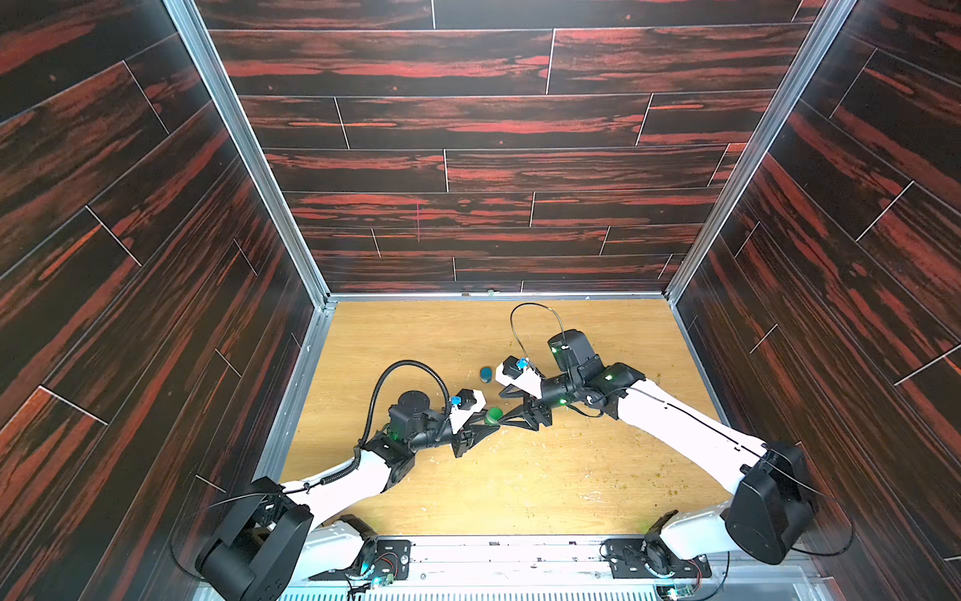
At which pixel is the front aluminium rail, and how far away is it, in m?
(443, 567), 0.749 m
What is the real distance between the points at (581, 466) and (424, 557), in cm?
40.5
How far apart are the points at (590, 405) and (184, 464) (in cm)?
75.3
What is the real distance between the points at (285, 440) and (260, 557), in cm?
57.9
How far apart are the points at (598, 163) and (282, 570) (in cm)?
98.3
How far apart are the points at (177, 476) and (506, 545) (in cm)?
65.0
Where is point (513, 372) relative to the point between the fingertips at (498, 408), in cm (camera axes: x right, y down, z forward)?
2.1, -8.6, -10.8
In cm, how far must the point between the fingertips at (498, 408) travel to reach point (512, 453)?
20.3
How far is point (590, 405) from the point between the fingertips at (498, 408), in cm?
21.4
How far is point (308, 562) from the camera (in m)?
0.52
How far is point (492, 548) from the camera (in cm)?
77.7
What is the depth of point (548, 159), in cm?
88.6
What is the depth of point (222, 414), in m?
0.80
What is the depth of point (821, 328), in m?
0.71
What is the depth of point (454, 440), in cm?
71.9
